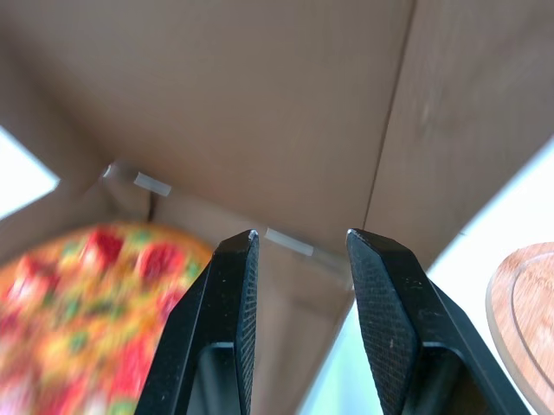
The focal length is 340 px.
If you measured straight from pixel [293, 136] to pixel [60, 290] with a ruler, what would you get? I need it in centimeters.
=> 19 centimeters or so.
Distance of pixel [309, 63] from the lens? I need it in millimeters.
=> Pixel [309, 63] sits about 99 millimeters away.
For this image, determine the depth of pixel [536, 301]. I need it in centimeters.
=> I'd say 24 centimeters.
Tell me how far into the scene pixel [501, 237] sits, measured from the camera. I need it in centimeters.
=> Roughly 29 centimeters.
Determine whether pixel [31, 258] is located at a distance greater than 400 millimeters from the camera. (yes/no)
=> no
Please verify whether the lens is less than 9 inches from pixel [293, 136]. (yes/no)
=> yes
